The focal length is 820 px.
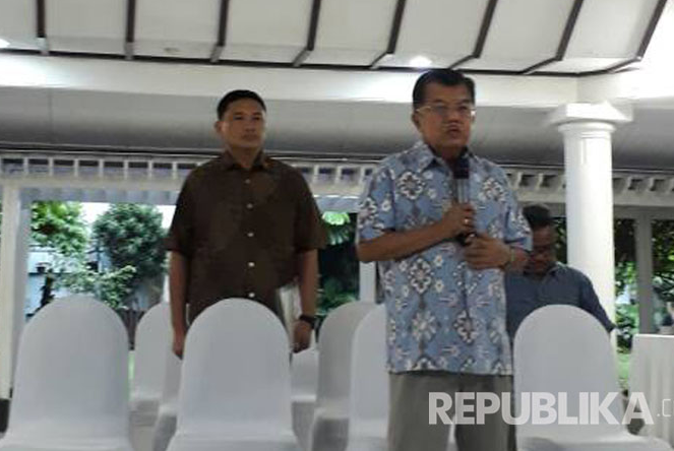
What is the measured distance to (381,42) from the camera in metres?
5.90

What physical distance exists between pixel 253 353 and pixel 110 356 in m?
0.57

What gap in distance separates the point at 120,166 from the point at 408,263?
224 inches

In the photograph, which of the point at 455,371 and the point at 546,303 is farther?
the point at 546,303

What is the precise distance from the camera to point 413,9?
5749 millimetres

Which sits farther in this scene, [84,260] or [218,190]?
[84,260]

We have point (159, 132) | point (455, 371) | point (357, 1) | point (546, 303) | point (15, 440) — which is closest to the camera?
point (455, 371)

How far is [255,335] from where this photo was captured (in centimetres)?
283

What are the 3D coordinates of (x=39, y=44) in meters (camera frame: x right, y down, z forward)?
(-2.11, -1.28, 5.81)

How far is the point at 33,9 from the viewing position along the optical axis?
18.0ft

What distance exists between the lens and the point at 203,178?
3.03m

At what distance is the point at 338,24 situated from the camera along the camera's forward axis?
5.80 meters

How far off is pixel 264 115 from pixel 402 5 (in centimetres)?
293

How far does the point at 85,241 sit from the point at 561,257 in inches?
194

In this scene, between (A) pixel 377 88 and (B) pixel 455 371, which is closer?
(B) pixel 455 371

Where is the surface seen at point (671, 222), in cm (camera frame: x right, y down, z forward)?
(371, -3, 914)

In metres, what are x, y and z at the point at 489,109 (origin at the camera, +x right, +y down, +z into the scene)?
(1.31, -1.00, 7.10)

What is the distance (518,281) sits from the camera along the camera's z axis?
346cm

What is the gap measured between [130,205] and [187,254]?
5376mm

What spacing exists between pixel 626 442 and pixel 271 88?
4.37 metres

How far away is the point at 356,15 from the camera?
578cm

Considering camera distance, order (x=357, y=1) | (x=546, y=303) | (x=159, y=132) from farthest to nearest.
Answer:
(x=159, y=132) > (x=357, y=1) > (x=546, y=303)

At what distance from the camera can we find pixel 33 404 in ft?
9.48
